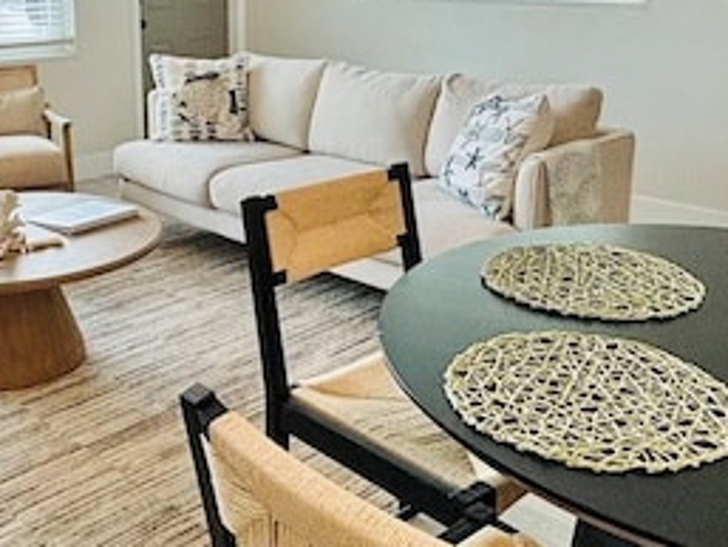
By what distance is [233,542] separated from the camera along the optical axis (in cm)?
102

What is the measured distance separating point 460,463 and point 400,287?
12.3 inches

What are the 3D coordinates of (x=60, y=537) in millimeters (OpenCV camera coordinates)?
(-727, 614, 2206)

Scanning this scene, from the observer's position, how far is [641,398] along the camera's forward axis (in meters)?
1.29

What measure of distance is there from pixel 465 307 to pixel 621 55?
3.44m

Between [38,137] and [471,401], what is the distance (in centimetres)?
373

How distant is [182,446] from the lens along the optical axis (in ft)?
8.61

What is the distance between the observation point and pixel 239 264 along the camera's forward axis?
400 cm

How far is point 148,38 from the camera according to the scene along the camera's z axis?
581 cm

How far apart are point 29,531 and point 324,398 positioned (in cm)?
92

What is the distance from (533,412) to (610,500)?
18 cm

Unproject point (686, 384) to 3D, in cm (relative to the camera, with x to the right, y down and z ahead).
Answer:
(44, 14, 133)

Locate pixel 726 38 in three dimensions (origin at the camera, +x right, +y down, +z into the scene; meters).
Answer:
(1.68, -1.11, 4.30)

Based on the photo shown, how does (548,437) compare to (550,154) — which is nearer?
(548,437)

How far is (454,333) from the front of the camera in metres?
1.49

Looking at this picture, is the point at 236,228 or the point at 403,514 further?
the point at 236,228

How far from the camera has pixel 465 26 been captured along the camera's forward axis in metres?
5.17

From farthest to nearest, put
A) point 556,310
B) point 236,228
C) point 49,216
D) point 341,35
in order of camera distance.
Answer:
point 341,35 → point 236,228 → point 49,216 → point 556,310

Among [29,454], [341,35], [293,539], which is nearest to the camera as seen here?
[293,539]

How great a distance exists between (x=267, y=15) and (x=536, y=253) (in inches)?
187

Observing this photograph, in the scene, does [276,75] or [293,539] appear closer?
[293,539]

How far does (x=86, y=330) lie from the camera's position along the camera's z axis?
3315 millimetres

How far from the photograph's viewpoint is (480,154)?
3.27 meters
